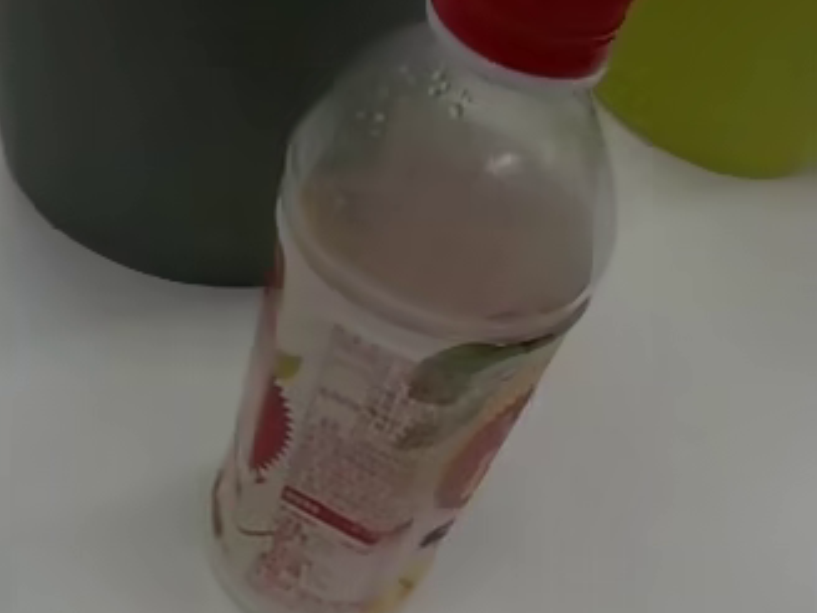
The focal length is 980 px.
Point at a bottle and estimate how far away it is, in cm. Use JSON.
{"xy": [447, 218], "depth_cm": 16.9}
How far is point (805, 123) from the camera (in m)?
0.47
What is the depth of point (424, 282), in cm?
17.5
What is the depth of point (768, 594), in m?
0.34
